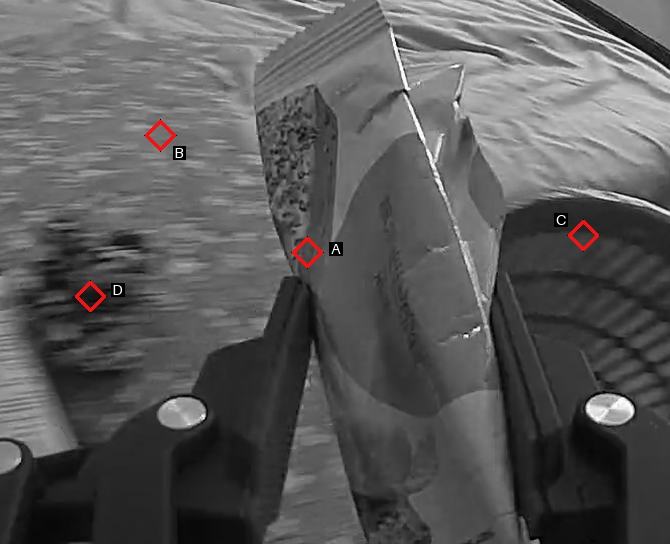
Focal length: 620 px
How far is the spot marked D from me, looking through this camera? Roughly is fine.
~10 inches
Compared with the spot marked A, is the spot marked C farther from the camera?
yes
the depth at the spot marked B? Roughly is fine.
~16 inches
